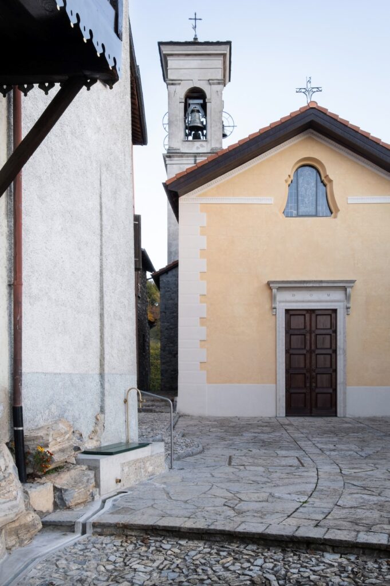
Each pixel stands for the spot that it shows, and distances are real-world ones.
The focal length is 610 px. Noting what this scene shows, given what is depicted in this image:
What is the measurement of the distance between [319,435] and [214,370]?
351 cm

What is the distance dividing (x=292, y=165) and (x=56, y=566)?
36.1ft

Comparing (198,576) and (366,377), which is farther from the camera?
(366,377)

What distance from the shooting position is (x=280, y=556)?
13.4 ft

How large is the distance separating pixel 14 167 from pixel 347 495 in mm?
3911

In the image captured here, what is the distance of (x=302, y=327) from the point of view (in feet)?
43.0

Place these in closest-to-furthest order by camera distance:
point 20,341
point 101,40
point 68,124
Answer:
1. point 101,40
2. point 20,341
3. point 68,124

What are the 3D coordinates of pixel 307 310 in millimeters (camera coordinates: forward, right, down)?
(13117, 2403, 374)

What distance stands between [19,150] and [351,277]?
33.8 ft

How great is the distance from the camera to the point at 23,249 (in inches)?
190

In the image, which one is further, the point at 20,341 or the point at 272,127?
the point at 272,127

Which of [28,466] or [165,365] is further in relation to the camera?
[165,365]

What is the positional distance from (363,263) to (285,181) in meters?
2.46

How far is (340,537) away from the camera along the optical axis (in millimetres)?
4137

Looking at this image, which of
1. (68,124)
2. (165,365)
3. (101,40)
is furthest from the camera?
(165,365)

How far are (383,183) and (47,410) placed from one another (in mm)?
10368

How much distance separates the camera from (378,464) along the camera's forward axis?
7.09m

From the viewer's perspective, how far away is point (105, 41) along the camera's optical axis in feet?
11.6

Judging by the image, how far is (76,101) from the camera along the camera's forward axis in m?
5.89

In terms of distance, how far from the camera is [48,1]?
3320mm

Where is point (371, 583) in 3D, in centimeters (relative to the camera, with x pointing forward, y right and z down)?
(358, 103, 170)

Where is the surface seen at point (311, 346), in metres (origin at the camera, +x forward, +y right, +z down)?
(13.09, 2.49, 1.14)

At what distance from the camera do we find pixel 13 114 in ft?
15.0
